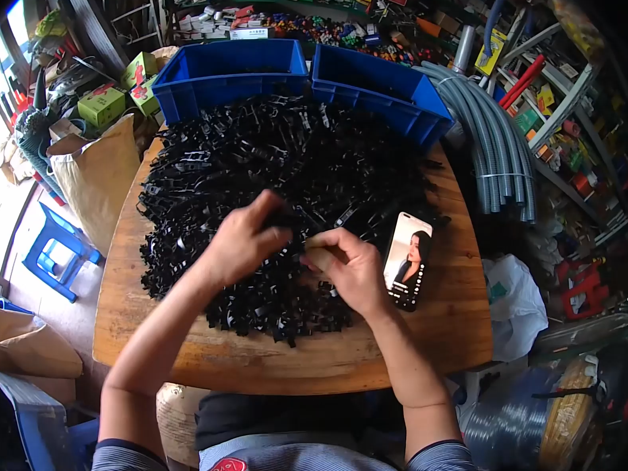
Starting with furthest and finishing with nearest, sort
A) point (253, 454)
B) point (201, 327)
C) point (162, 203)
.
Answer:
point (162, 203), point (201, 327), point (253, 454)

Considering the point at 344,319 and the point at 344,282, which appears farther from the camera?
the point at 344,319

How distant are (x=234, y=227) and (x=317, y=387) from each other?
246mm

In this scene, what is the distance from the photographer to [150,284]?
0.308 meters

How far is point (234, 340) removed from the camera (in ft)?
1.001

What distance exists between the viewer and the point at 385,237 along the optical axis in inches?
15.63

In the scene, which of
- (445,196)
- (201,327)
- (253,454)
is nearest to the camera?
(253,454)

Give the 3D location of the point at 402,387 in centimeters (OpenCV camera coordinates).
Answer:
(12.7, 21.1, 27.7)

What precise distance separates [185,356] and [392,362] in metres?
0.286

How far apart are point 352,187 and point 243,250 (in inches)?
9.49

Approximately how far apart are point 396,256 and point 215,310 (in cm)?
29.3

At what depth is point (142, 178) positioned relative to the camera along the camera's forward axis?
1.277ft

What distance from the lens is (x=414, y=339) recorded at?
33.0 cm

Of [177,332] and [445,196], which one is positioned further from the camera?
[445,196]

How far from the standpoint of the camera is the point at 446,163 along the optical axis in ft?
1.848

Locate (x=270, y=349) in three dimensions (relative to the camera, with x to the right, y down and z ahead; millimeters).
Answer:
(-60, 159, 310)

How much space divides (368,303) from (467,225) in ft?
1.250

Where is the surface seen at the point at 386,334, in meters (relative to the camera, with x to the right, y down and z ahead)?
(0.088, 0.118, 0.267)

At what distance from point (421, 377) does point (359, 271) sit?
0.176 meters

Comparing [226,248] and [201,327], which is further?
[201,327]

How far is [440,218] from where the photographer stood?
45.6 cm

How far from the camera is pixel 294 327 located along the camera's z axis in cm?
32.7

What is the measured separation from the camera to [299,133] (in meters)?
0.412
